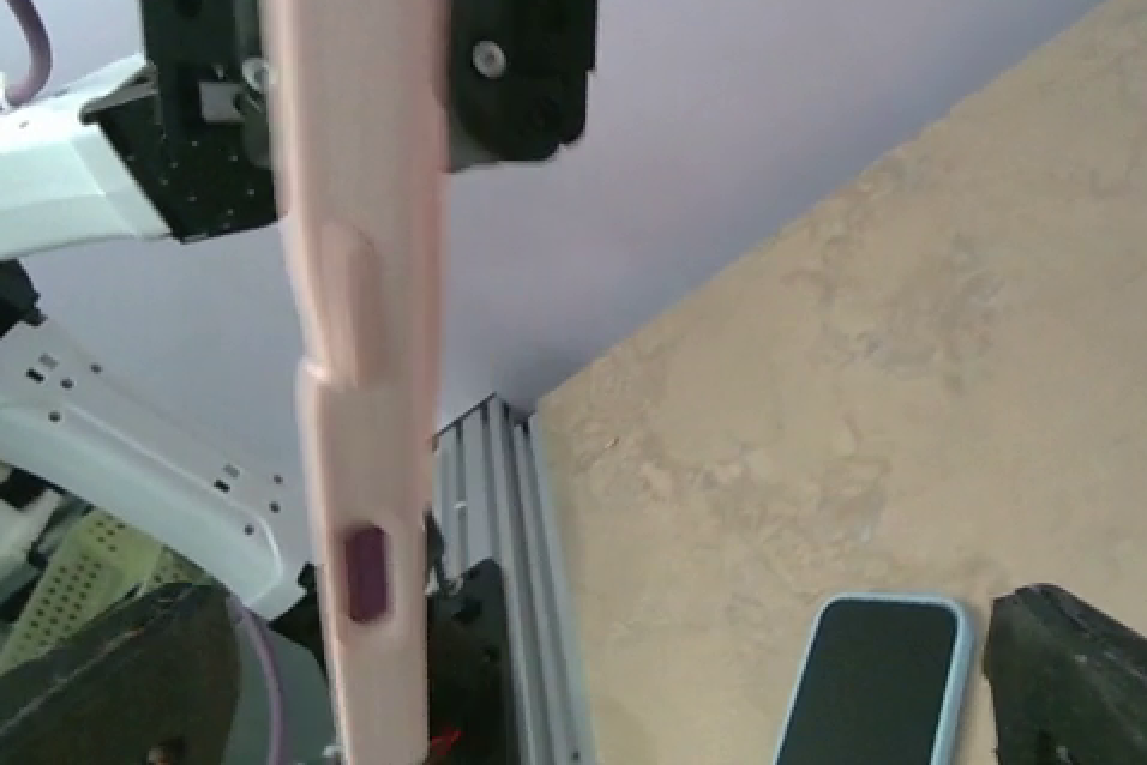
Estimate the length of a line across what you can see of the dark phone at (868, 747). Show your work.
Real span ≈ 7.5 cm
Opposite edges: (782, 731), (947, 763)
Apparent span = √((947 − 782)² + (763 − 731)²) = 168 px
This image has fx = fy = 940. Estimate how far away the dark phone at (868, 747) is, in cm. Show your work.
Depth = focal length × real span ÷ apparent span = 940 × 7.5 ÷ 168 = 42.0 cm
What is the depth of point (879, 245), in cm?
67.4
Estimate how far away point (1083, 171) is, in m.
0.60
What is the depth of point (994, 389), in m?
0.51
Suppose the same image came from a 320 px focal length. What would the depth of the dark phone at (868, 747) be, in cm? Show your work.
Depth = focal length × real span ÷ apparent span = 320 × 7.5 ÷ 168 = 14.3 cm
